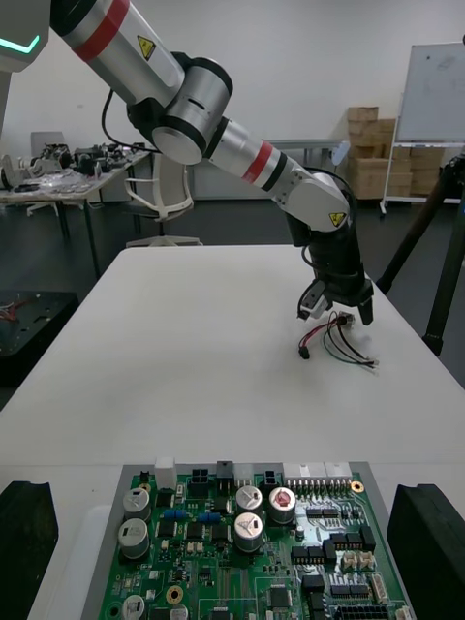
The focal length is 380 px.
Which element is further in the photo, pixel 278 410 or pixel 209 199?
pixel 209 199

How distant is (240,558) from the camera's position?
0.23 meters

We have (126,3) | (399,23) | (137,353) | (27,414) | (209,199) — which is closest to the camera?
(126,3)

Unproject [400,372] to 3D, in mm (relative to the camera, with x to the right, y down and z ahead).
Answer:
(293, 104, 641)

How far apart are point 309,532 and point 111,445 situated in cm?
33.4

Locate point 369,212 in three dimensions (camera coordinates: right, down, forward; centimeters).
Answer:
(174.5, -120.8, 465.1)

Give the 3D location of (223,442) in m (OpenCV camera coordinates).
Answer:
(-0.005, 0.175, 0.509)

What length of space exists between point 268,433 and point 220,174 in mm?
4942

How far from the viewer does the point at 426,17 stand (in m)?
4.07

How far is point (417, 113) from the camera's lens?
13.012 ft

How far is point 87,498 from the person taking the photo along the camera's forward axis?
0.43 meters

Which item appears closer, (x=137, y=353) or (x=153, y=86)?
(x=153, y=86)

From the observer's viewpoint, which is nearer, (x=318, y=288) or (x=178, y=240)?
(x=318, y=288)

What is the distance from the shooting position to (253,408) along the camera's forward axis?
56.7cm

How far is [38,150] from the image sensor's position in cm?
449.3

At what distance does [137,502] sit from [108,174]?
3.20 m

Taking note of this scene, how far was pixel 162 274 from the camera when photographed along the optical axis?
41.37 inches

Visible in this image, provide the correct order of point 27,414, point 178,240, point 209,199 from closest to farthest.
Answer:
point 27,414
point 178,240
point 209,199

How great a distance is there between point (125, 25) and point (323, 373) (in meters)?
0.56

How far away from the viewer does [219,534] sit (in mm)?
244

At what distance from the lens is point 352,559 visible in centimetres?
22.7

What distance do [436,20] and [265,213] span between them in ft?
8.87

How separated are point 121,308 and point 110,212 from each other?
4.35m
